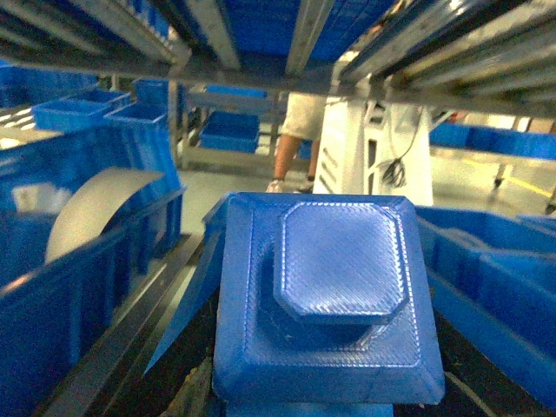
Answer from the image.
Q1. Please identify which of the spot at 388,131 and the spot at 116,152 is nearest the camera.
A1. The spot at 116,152

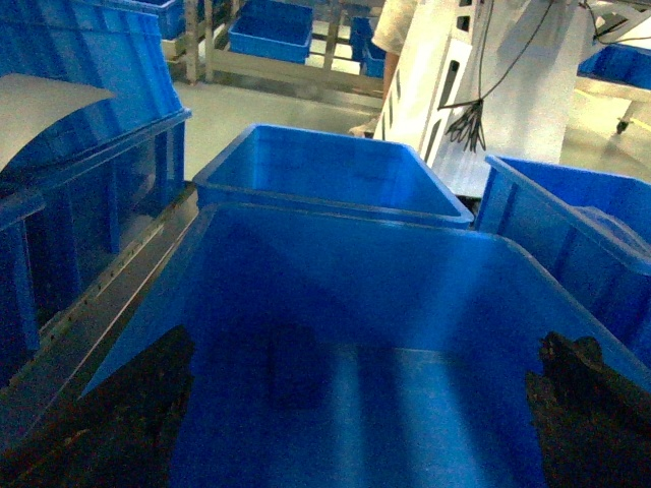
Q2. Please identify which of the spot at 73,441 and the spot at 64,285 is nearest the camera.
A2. The spot at 73,441

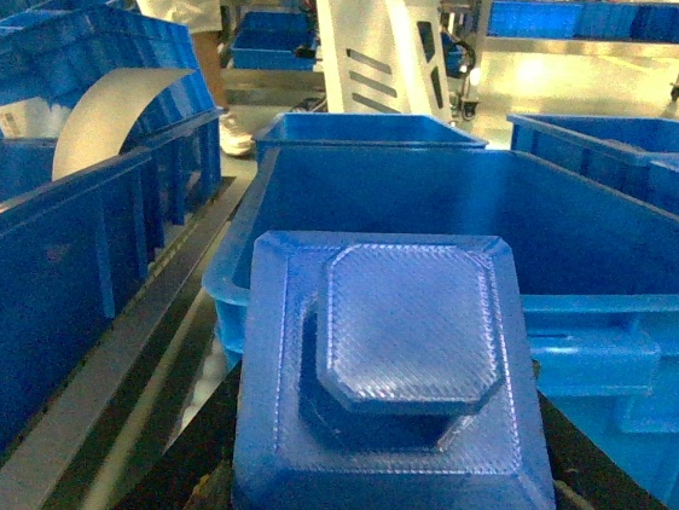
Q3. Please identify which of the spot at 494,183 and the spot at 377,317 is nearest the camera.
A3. The spot at 377,317

